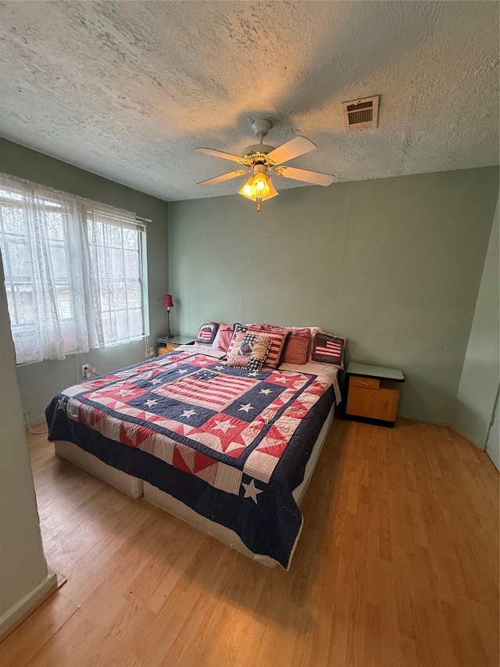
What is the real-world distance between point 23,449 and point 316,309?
279cm

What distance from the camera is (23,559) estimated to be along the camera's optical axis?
3.62 ft

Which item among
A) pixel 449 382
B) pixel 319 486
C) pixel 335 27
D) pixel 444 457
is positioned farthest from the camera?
pixel 449 382

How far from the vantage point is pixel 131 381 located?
7.31ft

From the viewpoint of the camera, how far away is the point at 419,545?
57.8 inches

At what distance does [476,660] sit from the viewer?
3.37 ft

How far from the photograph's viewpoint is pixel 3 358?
3.31 ft

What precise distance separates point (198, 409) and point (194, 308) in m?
2.25

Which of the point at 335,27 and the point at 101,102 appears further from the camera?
the point at 101,102

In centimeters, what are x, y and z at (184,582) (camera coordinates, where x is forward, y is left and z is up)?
(126, 32, -121)

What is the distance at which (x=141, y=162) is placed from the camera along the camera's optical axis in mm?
2469

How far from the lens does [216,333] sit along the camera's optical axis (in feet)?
11.2

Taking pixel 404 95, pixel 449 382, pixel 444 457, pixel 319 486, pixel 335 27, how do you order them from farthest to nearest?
pixel 449 382
pixel 444 457
pixel 319 486
pixel 404 95
pixel 335 27

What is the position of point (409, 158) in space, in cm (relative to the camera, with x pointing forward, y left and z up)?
(223, -137, 150)

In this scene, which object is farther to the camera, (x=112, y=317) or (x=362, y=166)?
(x=112, y=317)

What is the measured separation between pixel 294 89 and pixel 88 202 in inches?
91.2

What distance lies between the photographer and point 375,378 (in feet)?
8.64

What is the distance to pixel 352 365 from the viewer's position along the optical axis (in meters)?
2.92

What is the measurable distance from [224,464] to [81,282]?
2488mm

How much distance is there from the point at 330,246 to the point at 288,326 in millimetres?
1047

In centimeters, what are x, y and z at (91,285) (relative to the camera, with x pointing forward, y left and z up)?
(286, 175, 53)

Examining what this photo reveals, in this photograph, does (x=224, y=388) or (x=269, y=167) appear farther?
(x=224, y=388)

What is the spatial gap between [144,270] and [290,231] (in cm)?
201
